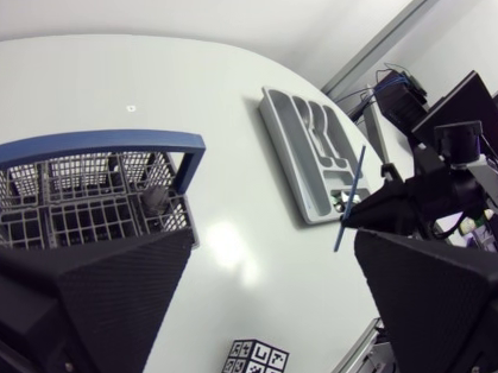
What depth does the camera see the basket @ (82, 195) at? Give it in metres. 0.240 metres.
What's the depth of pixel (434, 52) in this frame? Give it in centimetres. 159.2 centimetres.
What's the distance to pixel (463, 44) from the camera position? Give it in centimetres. 138.4 centimetres.
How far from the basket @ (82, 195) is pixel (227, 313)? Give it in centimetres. 26.5 centimetres.
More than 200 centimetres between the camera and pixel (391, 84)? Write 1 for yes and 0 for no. 0
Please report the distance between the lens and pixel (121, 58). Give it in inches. 20.2 inches.
